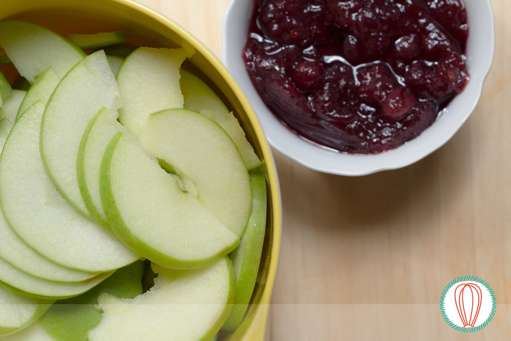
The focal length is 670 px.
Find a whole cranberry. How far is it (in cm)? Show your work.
Position in the image: (398, 104)
Edges: (384, 118), (410, 90)
Apparent size = sqrt((410 - 384)^2 + (118 - 90)^2) = 38 px
Actual size: about 1.8 cm
Depth = focal length * actual size / apparent size = 670 * 1.8 / 38 = 31.7 cm
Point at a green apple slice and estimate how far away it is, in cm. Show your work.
Position in the image: (74, 121)
Edges: (56, 187), (94, 52)
Apparent size = sqrt((94 - 56)^2 + (187 - 52)^2) = 140 px
Actual size: about 5.9 cm
Depth = focal length * actual size / apparent size = 670 * 5.9 / 140 = 28.2 cm
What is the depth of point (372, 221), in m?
0.348
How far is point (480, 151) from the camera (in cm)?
34.6
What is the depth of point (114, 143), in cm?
27.1
